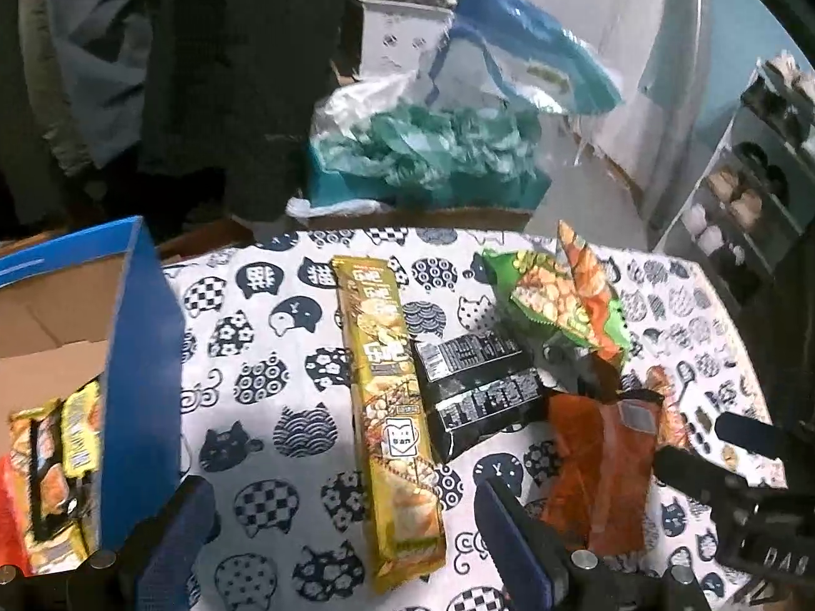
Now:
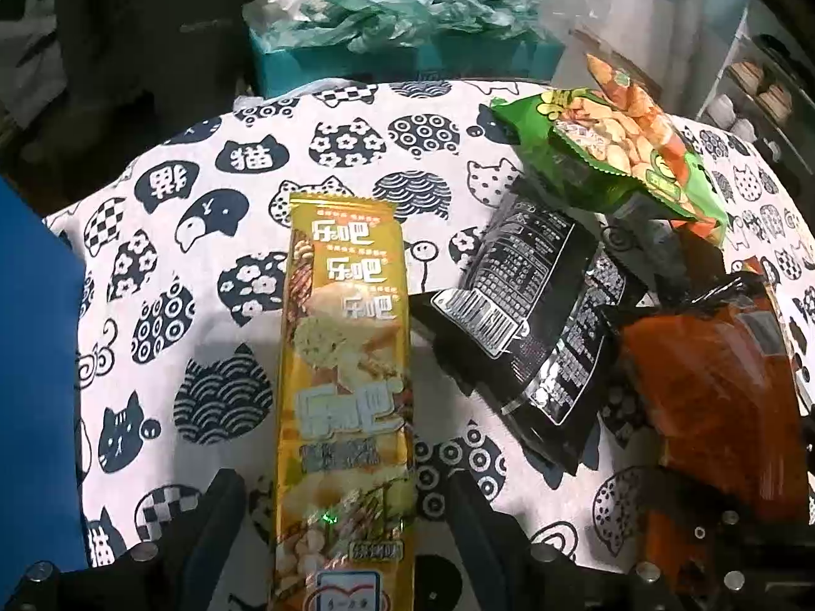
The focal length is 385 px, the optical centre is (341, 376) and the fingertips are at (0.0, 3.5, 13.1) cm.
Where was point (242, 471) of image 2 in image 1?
[317, 474]
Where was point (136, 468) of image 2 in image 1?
[240, 469]
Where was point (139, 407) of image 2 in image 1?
[243, 431]
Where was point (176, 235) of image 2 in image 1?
[270, 321]
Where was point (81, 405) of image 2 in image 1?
[182, 425]
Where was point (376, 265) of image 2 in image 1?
[400, 346]
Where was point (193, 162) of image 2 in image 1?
[279, 267]
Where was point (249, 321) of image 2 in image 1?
[325, 389]
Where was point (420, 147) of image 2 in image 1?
[430, 284]
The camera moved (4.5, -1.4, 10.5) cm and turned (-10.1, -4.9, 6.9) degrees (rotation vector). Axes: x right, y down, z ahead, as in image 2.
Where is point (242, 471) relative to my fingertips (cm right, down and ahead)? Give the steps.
Match in image 1: (317, 474)
Lens distortion: small
Without the rotation = (317, 474) rotated by (10.1, 4.9, -6.9) degrees = (358, 404)
Parallax in x = 358 − 242 = 116 px
Pixels from centre = 358 − 341 = 17 px
Depth = (focal length × move right − pixels from centre × move ahead) ÷ parallax = (385 × 4.5 − 17 × 10.5) ÷ 116 = (1732.5 − 178.5) ÷ 116 = 1554 ÷ 116 = 13.4 cm
Right of the camera ≈ -3.6 cm
Down from the camera ≈ 3.5 cm
From the fingertips = (right, down, depth) − fingertips = (-3.6, 3.5, 13.4) − (0.0, 3.5, 13.1) = (-3.6, 0.0, 0.3) cm
Would the fingertips close on that exact spot? maybe
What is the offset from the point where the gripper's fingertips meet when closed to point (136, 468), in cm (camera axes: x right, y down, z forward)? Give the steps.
Match in image 1: (240, 469)
Lens distortion: too large to triangulate
Estimated depth ≈ 13.7 cm
Right of the camera ≈ -8.3 cm
Down from the camera ≈ 3.8 cm
From the fingertips = (right, down, depth) − fingertips = (-8.3, 3.8, 13.7) − (0.0, 3.5, 13.1) = (-8.3, 0.3, 0.6) cm
Would the fingertips close on that exact spot? no
